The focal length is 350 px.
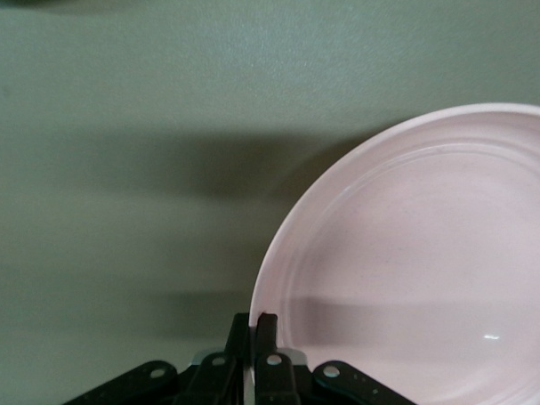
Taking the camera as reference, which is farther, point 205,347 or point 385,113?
point 205,347

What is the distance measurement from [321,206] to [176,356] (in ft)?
0.396

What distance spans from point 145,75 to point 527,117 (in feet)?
0.534

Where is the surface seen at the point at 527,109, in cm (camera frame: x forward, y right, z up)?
(13.5, 10.3, 3.7)

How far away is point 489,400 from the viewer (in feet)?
0.601

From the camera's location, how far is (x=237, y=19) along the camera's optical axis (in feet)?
0.485

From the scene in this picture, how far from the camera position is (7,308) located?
18.8 cm

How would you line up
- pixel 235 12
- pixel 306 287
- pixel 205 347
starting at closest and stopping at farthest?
pixel 235 12 < pixel 306 287 < pixel 205 347

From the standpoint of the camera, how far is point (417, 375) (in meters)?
0.186

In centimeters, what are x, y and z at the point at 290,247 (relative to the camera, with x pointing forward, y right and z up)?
(16.1, 1.0, -2.1)

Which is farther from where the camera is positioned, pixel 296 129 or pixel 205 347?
pixel 205 347

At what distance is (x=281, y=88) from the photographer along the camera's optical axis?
155 mm

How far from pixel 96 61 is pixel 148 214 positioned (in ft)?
0.240

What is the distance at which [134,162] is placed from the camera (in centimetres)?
16.5

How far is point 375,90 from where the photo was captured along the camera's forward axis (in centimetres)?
15.4

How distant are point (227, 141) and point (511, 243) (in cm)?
14.6

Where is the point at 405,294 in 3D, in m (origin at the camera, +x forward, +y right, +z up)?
(0.175, 0.069, -0.047)

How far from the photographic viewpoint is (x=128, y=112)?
0.522 ft

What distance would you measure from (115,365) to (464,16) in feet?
0.820

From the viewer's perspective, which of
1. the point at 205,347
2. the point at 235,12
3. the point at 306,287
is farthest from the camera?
the point at 205,347

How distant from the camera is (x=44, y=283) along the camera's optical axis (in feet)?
0.603

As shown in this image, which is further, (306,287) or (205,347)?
(205,347)

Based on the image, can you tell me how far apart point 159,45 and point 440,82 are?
0.126 metres
